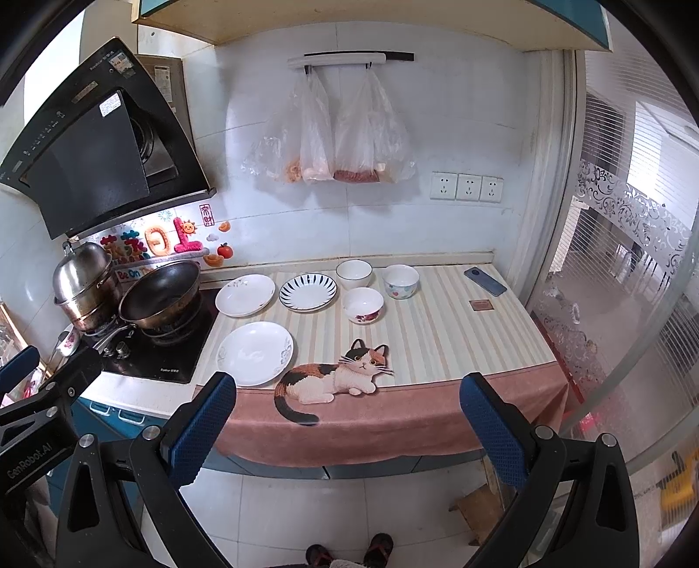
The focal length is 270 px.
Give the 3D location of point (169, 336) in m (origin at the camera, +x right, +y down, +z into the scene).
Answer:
(-0.500, 0.115, 0.627)

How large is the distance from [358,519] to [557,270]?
3.991 feet

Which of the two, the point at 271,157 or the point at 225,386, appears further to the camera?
the point at 271,157

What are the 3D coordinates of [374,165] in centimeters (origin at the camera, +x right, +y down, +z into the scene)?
(6.6, -31.4, 59.6)

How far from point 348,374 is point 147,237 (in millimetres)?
837

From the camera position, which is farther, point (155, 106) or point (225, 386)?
point (155, 106)

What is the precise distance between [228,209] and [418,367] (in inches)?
27.28

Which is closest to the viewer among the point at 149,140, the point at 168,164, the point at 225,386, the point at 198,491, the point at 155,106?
the point at 225,386

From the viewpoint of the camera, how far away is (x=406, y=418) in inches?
19.00

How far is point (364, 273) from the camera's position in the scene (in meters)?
0.815

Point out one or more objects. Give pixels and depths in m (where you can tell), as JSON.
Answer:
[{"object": "blue-striped plate", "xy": [308, 291], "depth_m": 0.812}, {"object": "red-flowered bowl", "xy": [363, 304], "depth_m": 0.712}, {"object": "white bowl", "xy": [354, 273], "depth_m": 0.825}, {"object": "glass partition", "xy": [612, 261]}, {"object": "patterned bowl", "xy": [400, 281]}]

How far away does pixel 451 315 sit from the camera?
0.691 meters

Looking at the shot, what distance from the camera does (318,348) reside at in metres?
0.633

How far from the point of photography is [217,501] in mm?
831

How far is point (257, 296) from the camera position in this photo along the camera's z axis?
80.8 centimetres

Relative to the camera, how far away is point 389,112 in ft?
1.719

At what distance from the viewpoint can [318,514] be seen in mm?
823

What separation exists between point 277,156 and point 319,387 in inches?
21.66
